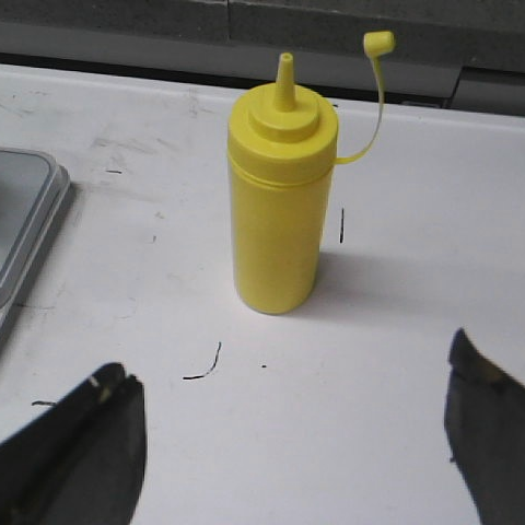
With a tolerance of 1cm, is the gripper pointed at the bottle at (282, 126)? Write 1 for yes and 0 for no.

0

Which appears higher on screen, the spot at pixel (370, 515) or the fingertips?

In the image, the fingertips appear higher than the spot at pixel (370, 515).

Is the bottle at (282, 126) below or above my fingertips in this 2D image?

In the 2D image, the bottle at (282, 126) is above the fingertips.

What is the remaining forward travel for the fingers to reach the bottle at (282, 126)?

18.0cm or so.

